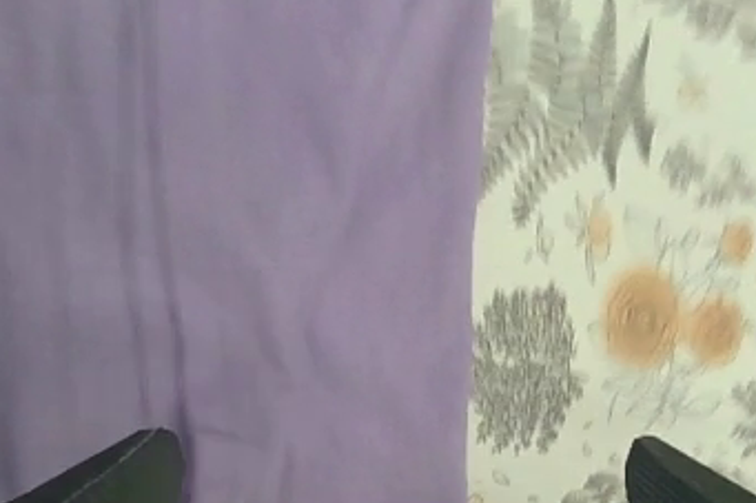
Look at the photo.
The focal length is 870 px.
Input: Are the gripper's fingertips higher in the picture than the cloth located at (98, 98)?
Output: No.
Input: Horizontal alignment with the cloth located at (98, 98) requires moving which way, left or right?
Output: The answer is left.
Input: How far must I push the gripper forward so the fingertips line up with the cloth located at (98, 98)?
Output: Approx. 129 millimetres.
